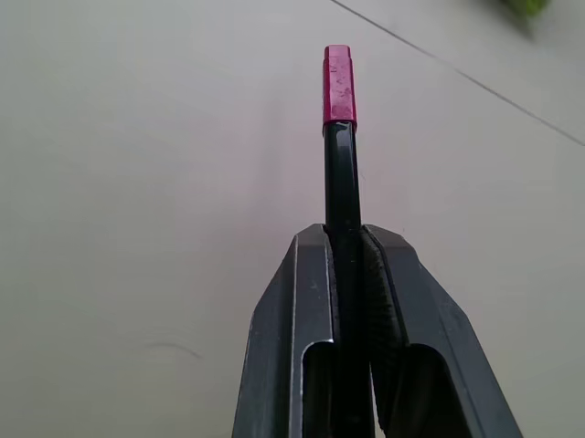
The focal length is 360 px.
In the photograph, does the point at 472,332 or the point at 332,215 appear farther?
the point at 332,215

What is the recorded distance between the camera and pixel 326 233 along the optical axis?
8.9cm

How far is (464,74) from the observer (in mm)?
258

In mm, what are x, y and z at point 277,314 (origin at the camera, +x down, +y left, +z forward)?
(17, 2, 63)

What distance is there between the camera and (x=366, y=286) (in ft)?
0.26

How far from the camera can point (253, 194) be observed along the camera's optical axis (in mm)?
144

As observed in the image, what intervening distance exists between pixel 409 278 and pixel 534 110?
0.916 feet

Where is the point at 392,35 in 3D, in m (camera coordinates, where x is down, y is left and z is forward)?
(-0.125, -0.071, 0.243)

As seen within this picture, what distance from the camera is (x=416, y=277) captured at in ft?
0.22

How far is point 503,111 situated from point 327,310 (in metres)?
0.26

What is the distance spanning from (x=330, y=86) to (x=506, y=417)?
92 mm

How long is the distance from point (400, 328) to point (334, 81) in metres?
0.08

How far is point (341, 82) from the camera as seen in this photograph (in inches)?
4.30

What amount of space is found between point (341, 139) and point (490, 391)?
0.225ft

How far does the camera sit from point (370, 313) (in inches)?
2.87

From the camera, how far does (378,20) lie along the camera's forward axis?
0.24 metres

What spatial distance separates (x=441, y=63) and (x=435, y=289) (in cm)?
23.7

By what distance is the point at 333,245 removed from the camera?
0.09m

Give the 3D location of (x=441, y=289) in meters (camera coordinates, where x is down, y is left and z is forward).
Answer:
(0.013, -0.029, 0.067)
